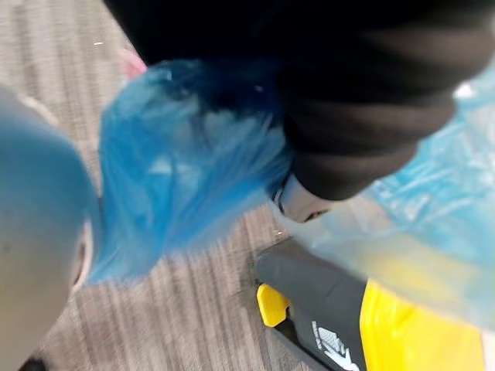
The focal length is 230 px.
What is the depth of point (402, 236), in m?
0.174
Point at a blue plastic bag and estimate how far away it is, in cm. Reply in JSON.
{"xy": [195, 154], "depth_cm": 7.8}
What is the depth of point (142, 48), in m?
0.071
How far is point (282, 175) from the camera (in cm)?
9.2
